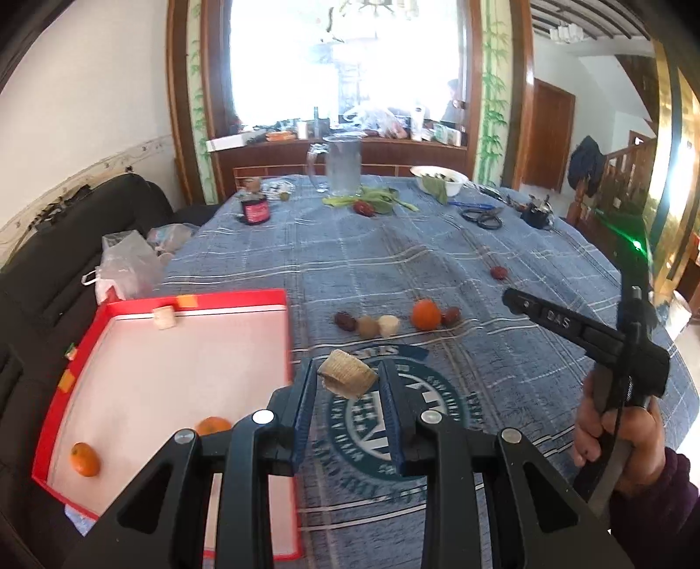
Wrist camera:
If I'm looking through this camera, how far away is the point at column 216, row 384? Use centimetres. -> 22 cm.
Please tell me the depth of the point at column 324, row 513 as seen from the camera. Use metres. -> 0.14 m.
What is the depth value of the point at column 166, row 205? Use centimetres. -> About 108 cm.
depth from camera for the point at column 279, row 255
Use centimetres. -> 40 cm.
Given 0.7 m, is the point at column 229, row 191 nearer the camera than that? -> No.
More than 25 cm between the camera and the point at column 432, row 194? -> Yes.
